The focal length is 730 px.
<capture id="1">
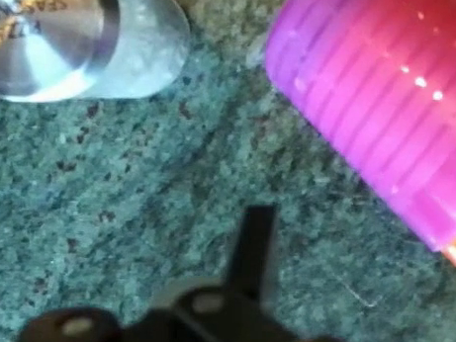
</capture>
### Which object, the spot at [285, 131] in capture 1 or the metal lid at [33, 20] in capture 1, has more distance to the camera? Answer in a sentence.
The spot at [285, 131] in capture 1 is the farther one.

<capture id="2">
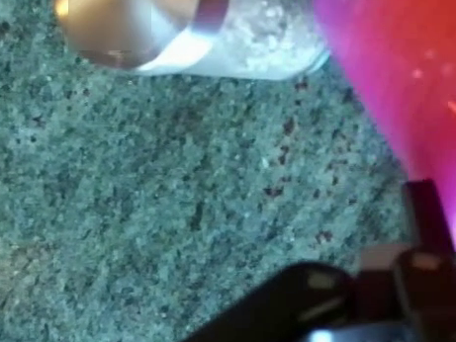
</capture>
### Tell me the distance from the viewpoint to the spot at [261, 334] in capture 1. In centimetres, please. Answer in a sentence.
That's 10.7 cm.

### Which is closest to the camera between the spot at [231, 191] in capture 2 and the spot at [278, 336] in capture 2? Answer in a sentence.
The spot at [278, 336] in capture 2 is nearer the lens.

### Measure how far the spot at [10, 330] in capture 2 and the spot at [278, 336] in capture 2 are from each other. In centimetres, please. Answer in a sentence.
I get 24.7 cm.

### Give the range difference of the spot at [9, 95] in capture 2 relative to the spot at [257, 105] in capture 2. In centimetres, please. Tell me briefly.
About 5.5 cm further away.

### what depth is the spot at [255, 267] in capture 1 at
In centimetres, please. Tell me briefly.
Estimated at 13.1 cm.

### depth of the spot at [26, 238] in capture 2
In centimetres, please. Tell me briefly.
Somewhere near 32.2 cm.

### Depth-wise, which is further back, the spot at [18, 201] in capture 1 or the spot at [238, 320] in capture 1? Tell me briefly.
The spot at [18, 201] in capture 1.

